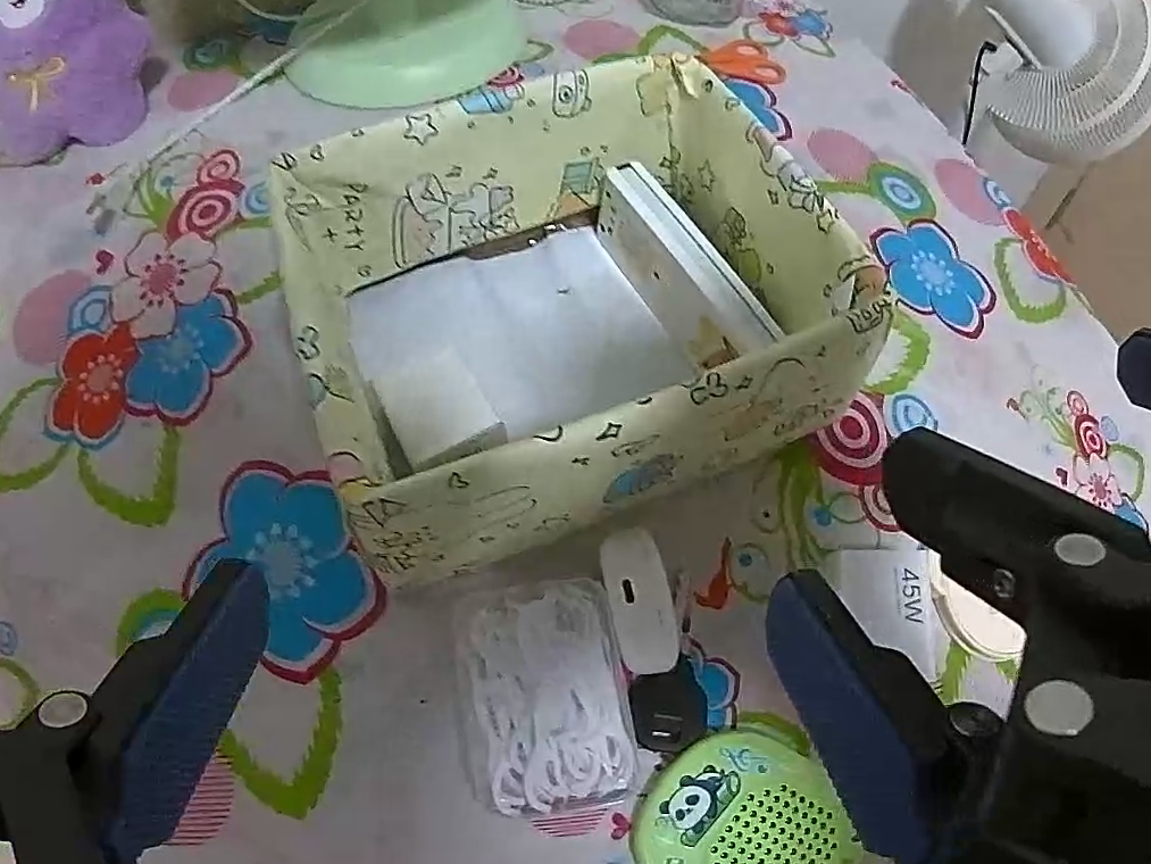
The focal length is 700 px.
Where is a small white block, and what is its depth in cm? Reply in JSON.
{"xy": [440, 416], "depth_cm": 26.9}
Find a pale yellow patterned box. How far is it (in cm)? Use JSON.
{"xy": [503, 159], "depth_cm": 29.2}
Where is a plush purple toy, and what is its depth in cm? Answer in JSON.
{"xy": [61, 41], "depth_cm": 34.4}
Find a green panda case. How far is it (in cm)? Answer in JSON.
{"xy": [743, 832], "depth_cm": 20.6}
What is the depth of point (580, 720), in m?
0.223
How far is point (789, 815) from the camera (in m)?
0.209
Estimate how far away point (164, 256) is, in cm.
35.5
